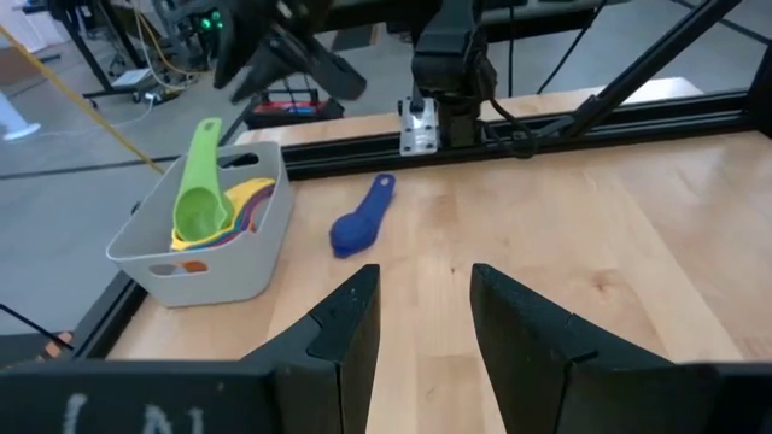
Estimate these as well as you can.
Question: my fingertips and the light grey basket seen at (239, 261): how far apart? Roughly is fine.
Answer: 29 cm

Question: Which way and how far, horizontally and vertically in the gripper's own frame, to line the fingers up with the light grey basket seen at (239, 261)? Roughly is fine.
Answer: left by 15 cm, then down by 10 cm

